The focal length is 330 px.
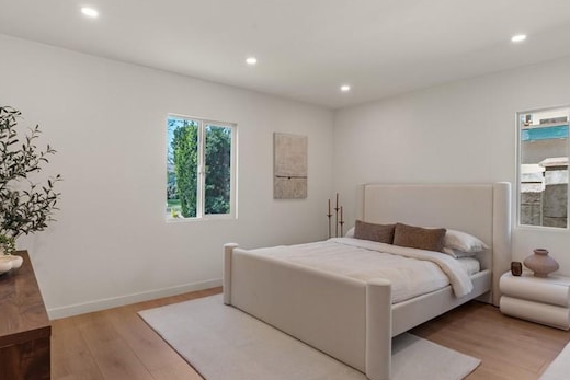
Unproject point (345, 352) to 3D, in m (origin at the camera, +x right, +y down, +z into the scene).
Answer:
(0.44, 1.18, 2.41)

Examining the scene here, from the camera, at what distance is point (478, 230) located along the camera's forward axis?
3.77m

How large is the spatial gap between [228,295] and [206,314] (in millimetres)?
343

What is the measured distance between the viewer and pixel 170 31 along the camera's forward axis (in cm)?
285

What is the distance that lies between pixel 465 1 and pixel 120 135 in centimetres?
339

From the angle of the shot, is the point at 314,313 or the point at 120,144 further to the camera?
the point at 120,144

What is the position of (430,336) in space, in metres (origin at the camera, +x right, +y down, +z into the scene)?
(1.28, 1.29, 2.90)

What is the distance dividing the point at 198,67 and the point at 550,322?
434 centimetres

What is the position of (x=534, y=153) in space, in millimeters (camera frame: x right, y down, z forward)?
(2733, -397, 3570)

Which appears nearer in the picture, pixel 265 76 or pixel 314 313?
pixel 314 313

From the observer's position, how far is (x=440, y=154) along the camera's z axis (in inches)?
168

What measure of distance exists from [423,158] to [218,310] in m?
3.21

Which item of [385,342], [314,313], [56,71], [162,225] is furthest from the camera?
[162,225]

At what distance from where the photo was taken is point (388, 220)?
4627 mm

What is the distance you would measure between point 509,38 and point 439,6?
1.00 metres

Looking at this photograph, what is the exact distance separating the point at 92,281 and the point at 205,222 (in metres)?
1.35

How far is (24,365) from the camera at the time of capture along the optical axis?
1.05 metres

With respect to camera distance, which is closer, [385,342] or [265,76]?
[385,342]

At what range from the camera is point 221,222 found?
439 cm

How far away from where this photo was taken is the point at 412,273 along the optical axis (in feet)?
9.31

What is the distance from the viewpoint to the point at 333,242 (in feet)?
14.0

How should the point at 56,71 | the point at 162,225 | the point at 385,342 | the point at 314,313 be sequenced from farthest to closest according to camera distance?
the point at 162,225, the point at 56,71, the point at 314,313, the point at 385,342

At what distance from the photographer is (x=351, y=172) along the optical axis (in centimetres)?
540
